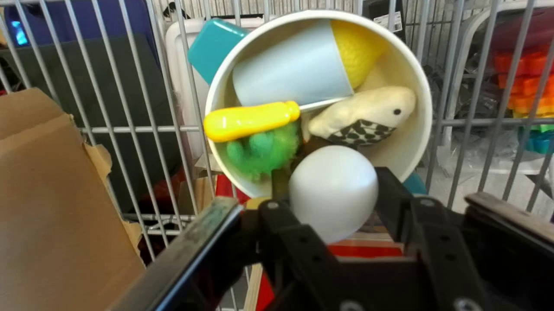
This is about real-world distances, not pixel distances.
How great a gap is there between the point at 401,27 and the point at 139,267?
602 millimetres

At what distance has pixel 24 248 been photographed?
0.244 metres

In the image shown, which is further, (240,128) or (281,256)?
(240,128)

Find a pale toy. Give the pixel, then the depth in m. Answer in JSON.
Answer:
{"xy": [368, 107], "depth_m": 0.176}

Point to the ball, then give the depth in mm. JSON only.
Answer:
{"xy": [333, 192], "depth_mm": 146}

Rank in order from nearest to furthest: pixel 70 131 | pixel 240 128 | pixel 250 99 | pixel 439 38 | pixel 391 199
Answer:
pixel 391 199 → pixel 240 128 → pixel 250 99 → pixel 70 131 → pixel 439 38

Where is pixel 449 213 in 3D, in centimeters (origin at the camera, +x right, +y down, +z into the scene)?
(6.8, 2.3, 12.5)

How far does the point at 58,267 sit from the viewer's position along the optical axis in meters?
0.268

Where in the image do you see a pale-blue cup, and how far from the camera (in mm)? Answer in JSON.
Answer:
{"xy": [294, 65], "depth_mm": 175}

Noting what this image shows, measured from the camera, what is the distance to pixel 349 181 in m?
0.145

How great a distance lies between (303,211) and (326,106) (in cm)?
7.0

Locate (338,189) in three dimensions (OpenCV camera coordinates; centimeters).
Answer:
(2.9, 1.6, 14.5)

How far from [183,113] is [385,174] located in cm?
63.4

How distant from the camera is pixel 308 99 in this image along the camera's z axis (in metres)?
0.185

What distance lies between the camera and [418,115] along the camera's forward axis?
173mm

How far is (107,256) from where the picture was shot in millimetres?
308

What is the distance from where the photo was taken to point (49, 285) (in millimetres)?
263

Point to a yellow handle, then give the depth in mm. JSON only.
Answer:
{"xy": [251, 121], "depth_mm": 173}

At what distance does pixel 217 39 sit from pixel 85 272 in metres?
0.252

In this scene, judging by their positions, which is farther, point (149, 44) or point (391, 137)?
point (149, 44)

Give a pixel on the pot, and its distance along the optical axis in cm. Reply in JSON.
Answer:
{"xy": [408, 138], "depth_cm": 18.2}

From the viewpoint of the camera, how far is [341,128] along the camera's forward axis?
0.610ft
